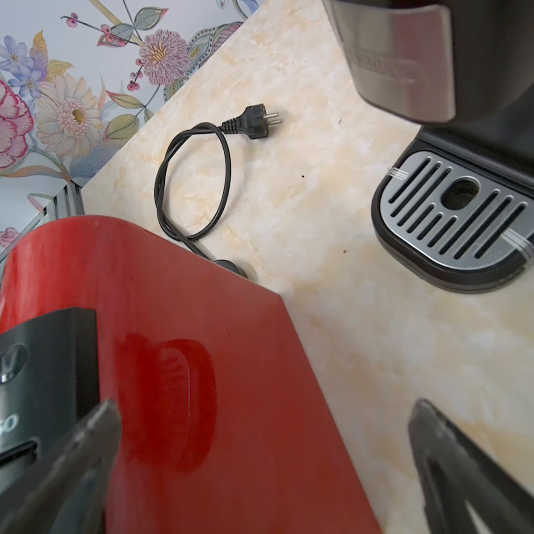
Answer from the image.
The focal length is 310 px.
the plug at 251,125 from gripper fingertips:
13.3 inches
measured fingertip distance to the red machine at 232,460:
2.4 inches
